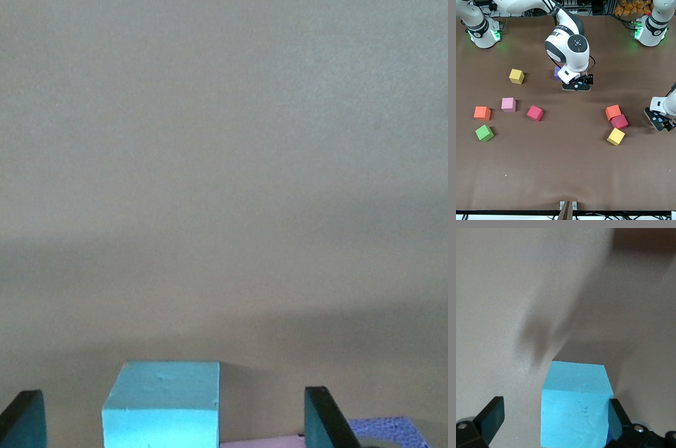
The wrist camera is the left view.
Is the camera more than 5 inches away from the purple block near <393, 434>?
yep
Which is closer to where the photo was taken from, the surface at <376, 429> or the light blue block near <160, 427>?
From the camera's viewpoint, the closer of the surface at <376, 429> and the light blue block near <160, 427> is the light blue block near <160, 427>.
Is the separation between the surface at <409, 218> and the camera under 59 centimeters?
yep
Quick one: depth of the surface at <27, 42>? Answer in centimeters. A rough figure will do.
In this image, the depth of the surface at <27, 42> is roughly 26 centimeters.
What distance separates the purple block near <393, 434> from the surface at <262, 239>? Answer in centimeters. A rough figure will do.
A string stretched from the purple block near <393, 434> to the surface at <262, 239> would measure 15 centimeters.
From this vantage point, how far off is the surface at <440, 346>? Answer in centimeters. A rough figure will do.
The camera is separated from the surface at <440, 346> by 29 centimeters.
